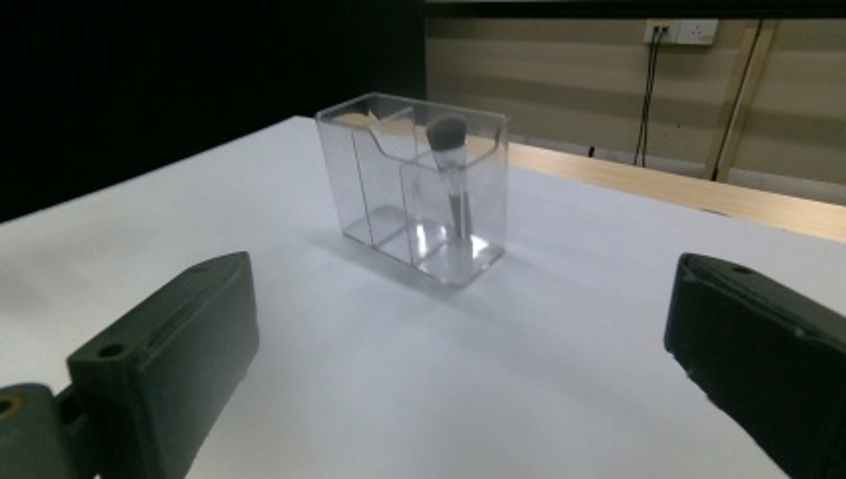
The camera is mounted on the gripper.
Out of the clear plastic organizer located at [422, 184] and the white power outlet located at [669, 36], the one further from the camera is the white power outlet.
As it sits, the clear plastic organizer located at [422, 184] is 116 millimetres tall.
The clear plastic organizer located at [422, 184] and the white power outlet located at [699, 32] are 1255 millimetres apart.
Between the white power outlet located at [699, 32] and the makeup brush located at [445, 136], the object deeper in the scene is the white power outlet.
